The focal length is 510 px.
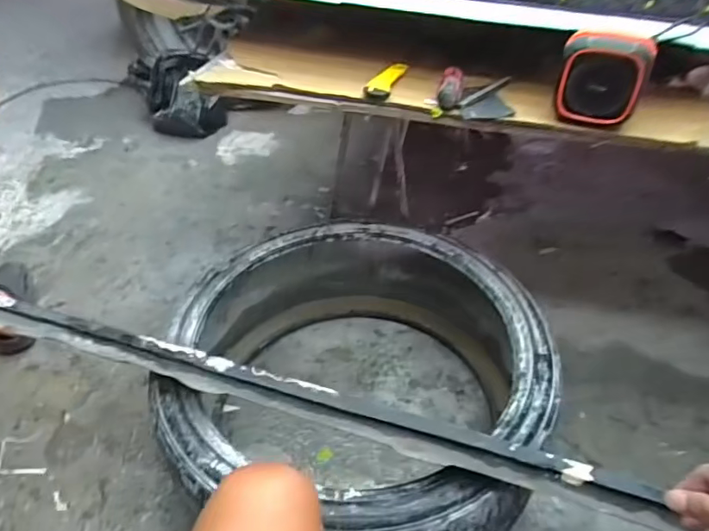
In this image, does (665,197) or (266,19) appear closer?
(266,19)

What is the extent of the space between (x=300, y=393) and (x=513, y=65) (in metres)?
0.668

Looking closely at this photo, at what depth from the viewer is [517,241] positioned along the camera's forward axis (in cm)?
139.5

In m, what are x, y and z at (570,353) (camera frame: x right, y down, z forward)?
(0.468, 0.192, 1.095)

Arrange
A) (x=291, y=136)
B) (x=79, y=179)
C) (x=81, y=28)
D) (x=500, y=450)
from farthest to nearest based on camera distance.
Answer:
(x=81, y=28)
(x=291, y=136)
(x=79, y=179)
(x=500, y=450)

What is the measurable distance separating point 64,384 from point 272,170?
86.9 cm

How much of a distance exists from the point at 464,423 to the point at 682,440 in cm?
37.3

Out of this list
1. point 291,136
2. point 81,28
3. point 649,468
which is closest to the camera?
point 649,468

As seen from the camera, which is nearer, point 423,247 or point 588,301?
point 423,247

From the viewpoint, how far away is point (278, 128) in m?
1.850

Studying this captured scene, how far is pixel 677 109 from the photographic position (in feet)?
2.407

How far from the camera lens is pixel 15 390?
3.298 ft

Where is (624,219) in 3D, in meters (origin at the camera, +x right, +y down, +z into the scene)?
(0.732, -0.125, 1.373)

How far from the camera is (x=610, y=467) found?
92.5 centimetres

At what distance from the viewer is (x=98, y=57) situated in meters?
2.458

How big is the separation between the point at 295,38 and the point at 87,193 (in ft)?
2.763

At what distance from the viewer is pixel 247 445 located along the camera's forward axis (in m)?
0.933

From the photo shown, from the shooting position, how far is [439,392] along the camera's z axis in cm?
99.5

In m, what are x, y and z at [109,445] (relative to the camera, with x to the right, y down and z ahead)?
(-0.443, 0.324, 0.911)

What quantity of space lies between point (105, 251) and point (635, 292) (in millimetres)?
1294

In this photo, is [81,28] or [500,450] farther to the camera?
[81,28]

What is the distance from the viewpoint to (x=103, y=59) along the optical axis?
2.474 metres

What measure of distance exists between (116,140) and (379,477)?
1.475 metres
